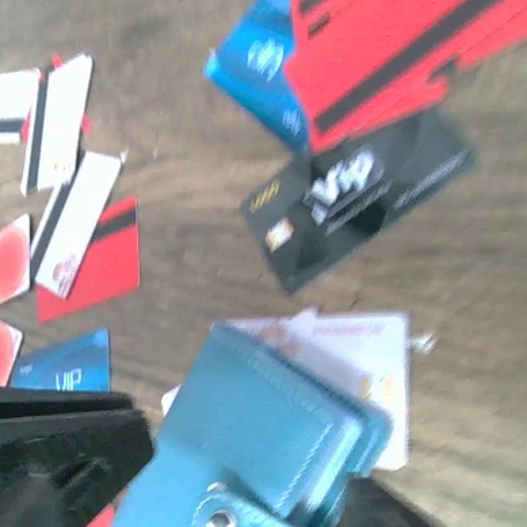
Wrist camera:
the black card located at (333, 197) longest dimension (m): 0.08
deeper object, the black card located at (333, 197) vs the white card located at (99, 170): white card
